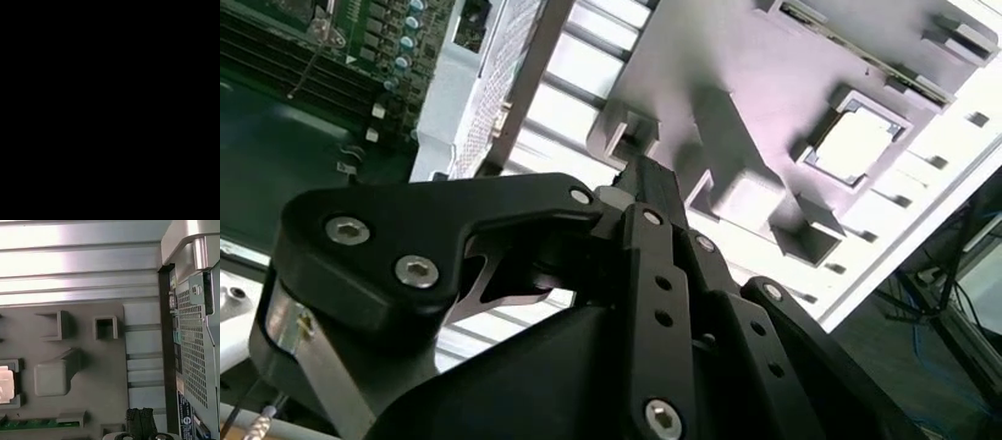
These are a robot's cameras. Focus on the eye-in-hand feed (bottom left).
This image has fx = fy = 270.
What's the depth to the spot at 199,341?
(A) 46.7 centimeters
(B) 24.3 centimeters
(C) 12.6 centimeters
(B)
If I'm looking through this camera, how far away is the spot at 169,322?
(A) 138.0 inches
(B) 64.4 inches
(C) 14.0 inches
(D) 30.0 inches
(C)
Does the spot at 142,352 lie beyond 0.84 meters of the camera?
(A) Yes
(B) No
(B)
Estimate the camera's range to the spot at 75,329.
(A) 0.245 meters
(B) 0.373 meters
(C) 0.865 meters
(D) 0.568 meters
(B)
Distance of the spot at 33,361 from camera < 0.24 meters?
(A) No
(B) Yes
(A)
